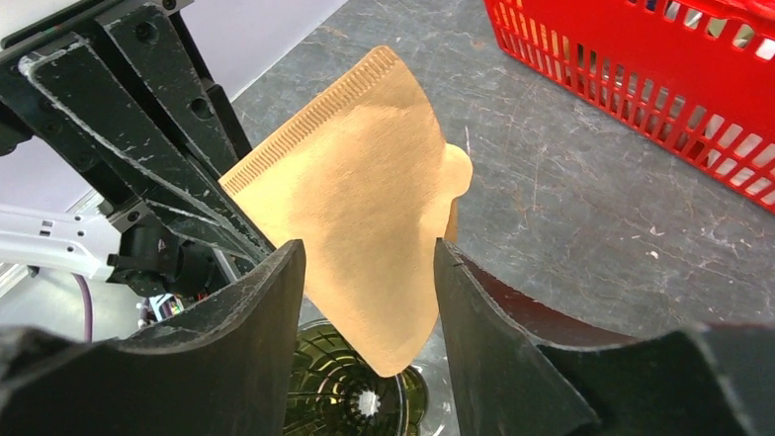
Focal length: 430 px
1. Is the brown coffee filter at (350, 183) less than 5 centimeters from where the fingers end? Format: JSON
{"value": true}
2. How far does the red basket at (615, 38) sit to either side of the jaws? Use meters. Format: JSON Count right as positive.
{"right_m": 0.218}
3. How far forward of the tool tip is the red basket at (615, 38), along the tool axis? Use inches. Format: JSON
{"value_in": 10.4}
